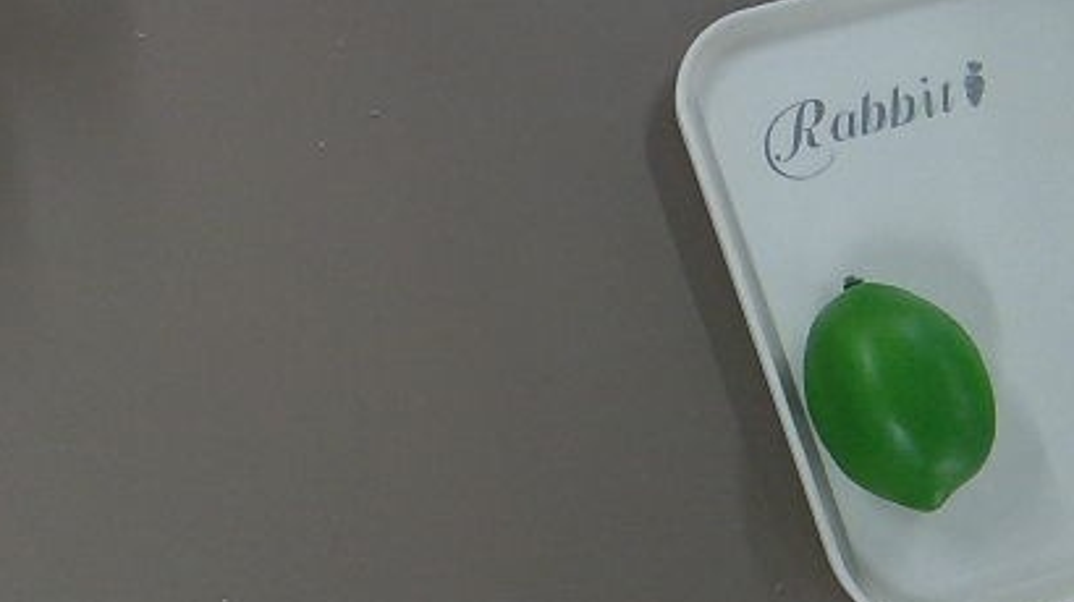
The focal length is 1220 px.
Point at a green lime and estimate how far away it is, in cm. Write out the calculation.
Location: (899, 391)
Edges: (833, 457), (963, 327)
Size in pixels = sqrt((963 - 833)^2 + (457 - 327)^2) = 184 px
Real size ≈ 5.7 cm
Distance = focal length * real size / size in pixels = 1220 * 5.7 / 184 = 37.8 cm
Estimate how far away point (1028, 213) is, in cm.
43.1
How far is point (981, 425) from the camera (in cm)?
37.1
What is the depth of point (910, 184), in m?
0.433
